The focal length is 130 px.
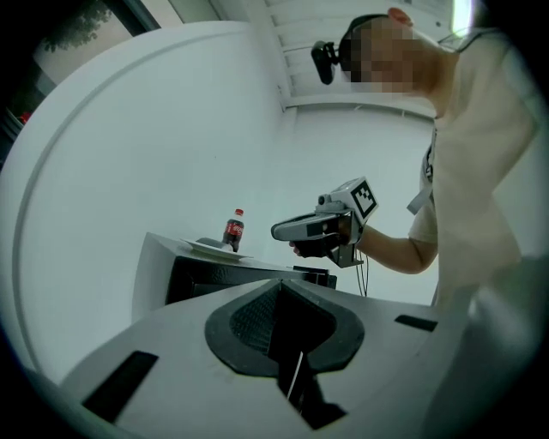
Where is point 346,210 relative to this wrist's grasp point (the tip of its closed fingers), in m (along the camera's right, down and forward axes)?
(0.102, -0.066, 0.078)

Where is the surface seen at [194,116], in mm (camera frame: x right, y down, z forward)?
(-330, -411, 387)

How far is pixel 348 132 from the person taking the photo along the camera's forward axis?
1.02 metres

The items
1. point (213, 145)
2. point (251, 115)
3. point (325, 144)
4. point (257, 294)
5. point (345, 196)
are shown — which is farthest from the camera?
point (325, 144)

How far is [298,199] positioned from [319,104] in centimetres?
138.4

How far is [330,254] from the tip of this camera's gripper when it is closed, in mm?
139

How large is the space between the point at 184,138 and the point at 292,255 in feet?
2.59

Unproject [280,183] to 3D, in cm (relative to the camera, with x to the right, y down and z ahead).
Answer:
(2.6, -27.0, 96.3)

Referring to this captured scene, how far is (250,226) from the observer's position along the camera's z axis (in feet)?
2.62

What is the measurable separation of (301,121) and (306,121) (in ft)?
0.19

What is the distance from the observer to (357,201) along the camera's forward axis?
0.609ft

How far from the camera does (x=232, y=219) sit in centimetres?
42.3

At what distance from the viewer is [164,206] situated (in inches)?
13.57

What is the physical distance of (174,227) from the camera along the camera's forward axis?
1.253 ft

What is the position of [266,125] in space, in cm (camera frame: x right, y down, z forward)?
(-8.6, -78.2, 95.2)

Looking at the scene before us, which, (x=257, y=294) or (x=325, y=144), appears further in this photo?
(x=325, y=144)

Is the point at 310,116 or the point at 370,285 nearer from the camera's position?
the point at 370,285

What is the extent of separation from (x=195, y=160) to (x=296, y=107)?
153.0cm

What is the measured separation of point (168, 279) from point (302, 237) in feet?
0.53

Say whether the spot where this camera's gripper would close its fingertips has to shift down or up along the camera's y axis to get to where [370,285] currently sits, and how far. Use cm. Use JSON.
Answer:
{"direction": "down", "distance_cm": 33.7}

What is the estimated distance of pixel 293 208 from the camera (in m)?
0.88

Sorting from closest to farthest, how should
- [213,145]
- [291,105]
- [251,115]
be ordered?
[213,145]
[251,115]
[291,105]

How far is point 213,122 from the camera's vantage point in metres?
0.49

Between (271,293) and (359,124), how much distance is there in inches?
64.28

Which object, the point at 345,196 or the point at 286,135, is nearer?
the point at 345,196

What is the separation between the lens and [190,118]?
37.4 centimetres

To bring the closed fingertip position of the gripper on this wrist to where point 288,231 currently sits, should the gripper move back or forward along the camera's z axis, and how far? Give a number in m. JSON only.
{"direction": "forward", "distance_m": 0.075}
